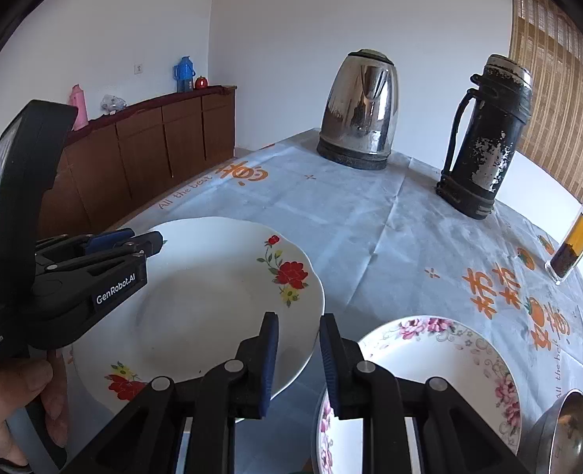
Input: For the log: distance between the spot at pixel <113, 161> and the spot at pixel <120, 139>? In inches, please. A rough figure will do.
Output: About 6 inches apart.
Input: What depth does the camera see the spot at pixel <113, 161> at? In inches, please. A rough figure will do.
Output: Roughly 51 inches.
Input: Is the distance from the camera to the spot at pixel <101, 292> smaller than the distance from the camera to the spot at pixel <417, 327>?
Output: yes
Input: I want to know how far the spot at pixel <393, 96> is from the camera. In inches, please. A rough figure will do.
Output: Its depth is about 15 inches.
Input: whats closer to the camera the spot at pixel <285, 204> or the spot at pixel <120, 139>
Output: The closer one is the spot at pixel <285, 204>.
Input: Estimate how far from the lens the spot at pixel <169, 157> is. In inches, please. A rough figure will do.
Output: Somewhere near 68 inches.
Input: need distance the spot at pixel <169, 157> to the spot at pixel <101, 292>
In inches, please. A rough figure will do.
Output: Somewhere around 79 inches.
